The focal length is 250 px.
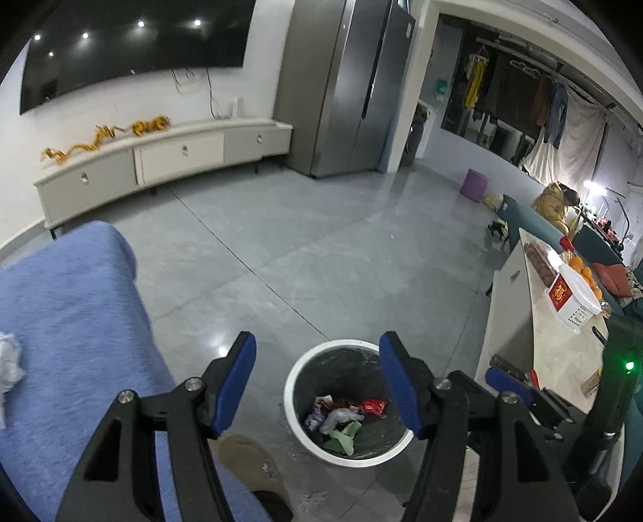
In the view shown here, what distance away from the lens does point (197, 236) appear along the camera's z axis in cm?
104.8

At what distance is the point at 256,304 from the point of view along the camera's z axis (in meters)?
0.83

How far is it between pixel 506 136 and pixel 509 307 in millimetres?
3209

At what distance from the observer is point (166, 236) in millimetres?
1007

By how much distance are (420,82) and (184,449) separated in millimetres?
2873

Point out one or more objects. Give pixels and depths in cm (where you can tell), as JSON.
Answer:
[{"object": "crumpled white paper", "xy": [10, 361]}, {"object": "grey floor", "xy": [322, 241], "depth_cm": 118.9}, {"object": "white trash bin", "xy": [295, 376], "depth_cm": 39.0}, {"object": "white basket", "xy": [575, 293]}, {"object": "blue blanket", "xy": [72, 305]}]

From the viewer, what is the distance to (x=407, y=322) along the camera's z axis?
886 millimetres

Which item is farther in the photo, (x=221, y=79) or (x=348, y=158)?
(x=348, y=158)

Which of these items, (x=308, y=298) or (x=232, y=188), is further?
(x=232, y=188)

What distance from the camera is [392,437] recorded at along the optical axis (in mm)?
354

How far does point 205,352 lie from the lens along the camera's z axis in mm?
644

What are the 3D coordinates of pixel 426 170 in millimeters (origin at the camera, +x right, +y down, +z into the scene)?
(1588, -1458, 3138)

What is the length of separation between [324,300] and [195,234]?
26.92 inches

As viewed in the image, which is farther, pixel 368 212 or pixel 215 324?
pixel 368 212

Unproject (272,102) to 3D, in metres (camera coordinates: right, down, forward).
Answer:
(-0.380, -1.395, 1.687)

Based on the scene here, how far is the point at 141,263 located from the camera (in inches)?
33.38

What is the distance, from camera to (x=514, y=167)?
2325 mm

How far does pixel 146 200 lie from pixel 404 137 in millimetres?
2453
